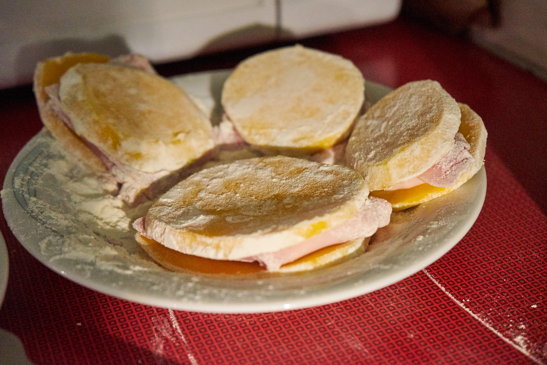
The estimated length of the pink ham slice near <321, 241> is 11 centimeters.
Between the pink ham slice near <321, 241> and the food on plate near <264, 215>, the distance is 3 centimeters.
Along its longest axis, the food on plate near <264, 215> measures 11 centimeters.
From the viewpoint of this photo, the food on plate near <264, 215> is 30 centimeters away.
